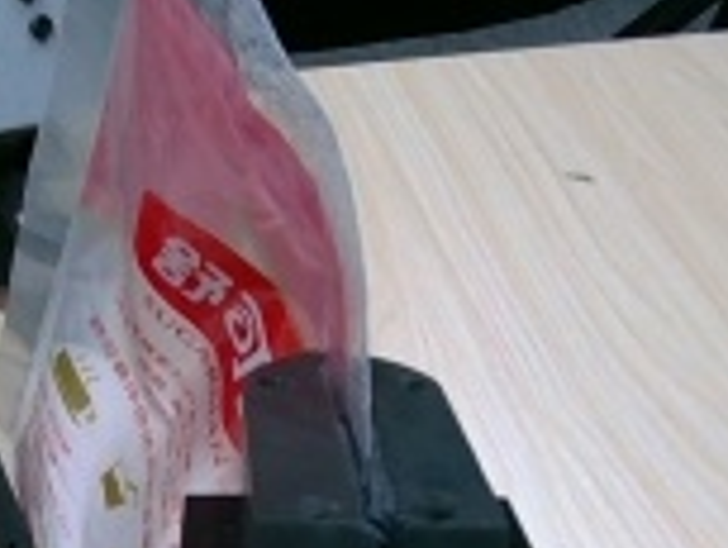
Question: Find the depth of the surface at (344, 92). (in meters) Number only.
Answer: 0.564

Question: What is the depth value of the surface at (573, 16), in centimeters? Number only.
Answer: 175.0

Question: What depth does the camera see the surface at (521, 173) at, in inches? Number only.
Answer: 21.2

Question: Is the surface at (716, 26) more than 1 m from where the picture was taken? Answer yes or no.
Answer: Yes

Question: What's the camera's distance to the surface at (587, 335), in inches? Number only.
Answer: 18.3

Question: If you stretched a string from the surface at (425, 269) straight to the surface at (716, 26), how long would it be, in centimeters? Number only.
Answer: 126.7

